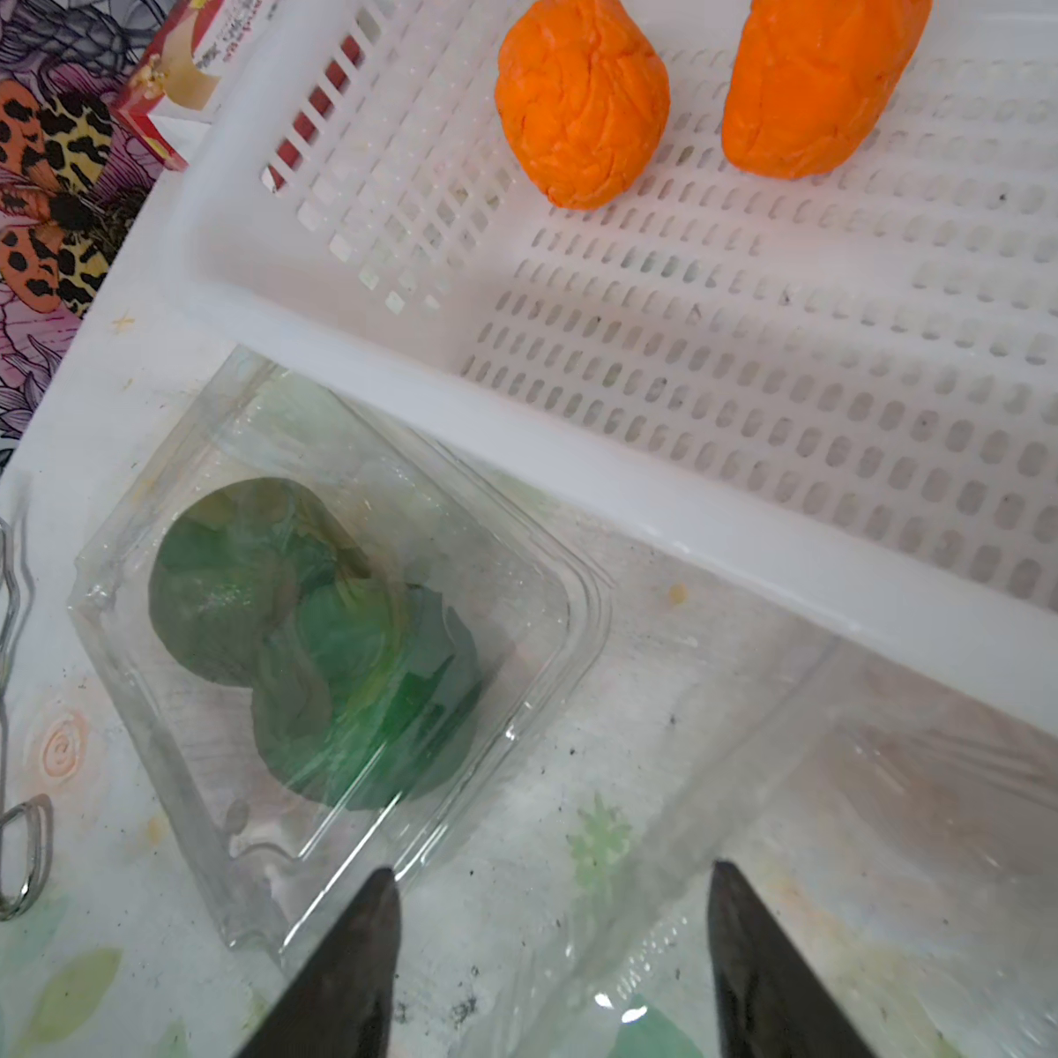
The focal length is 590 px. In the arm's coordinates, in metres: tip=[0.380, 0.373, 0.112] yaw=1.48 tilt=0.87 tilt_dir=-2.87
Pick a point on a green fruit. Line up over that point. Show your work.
Green fruit: at (255, 545)
Spot straight below the gripper: (675, 835)
Error right in the image: about -0.129 m
Error up in the image: about 0.085 m
Image right, in the arm's axes = (cos(yaw), sin(yaw)) = (cos(1.48), sin(1.48)) = (0.091, 0.996)
Image up, in the arm's axes = (-sin(yaw), cos(yaw)) = (-0.996, 0.091)
Move = error right * image right + error up * image up = -0.129 * (0.091, 0.996) + 0.085 * (-0.996, 0.091) = (-0.096, -0.121) m
Goal = tip + move = (0.380, 0.373) + (-0.096, -0.121) = (0.284, 0.252) m
Distance to move = sqrt((-0.096)^2 + (-0.121)^2) = 0.154 m
Lined up to begin with (within 0.02 m)? 0.154 >= 0.02, so no
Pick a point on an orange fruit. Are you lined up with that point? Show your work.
Orange fruit: at (584, 78)
Spot straight below the gripper: (675, 835)
Error right in the image: about -0.009 m
Error up in the image: about 0.242 m
Image right, in the arm's axes = (cos(yaw), sin(yaw)) = (cos(1.48), sin(1.48)) = (0.091, 0.996)
Image up, in the arm's axes = (-sin(yaw), cos(yaw)) = (-0.996, 0.091)
Move = error right * image right + error up * image up = -0.009 * (0.091, 0.996) + 0.242 * (-0.996, 0.091) = (-0.242, 0.013) m
Goal = tip + move = (0.380, 0.373) + (-0.242, 0.013) = (0.138, 0.386) m
Distance to move = sqrt((-0.242)^2 + 0.013^2) = 0.242 m
Lined up (within 0.02 m)? 0.242 >= 0.02, so no
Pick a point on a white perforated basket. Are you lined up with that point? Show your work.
White perforated basket: at (995, 387)
Spot straight below the gripper: (675, 835)
Error right in the image: about 0.106 m
Error up in the image: about 0.124 m
Image right, in the arm's axes = (cos(yaw), sin(yaw)) = (cos(1.48), sin(1.48)) = (0.091, 0.996)
Image up, in the arm's axes = (-sin(yaw), cos(yaw)) = (-0.996, 0.091)
Move = error right * image right + error up * image up = 0.106 * (0.091, 0.996) + 0.124 * (-0.996, 0.091) = (-0.114, 0.117) m
Goal = tip + move = (0.380, 0.373) + (-0.114, 0.117) = (0.266, 0.490) m
Distance to move = sqrt((-0.114)^2 + 0.117^2) = 0.163 m
Lined up (within 0.02 m)? 0.163 >= 0.02, so no
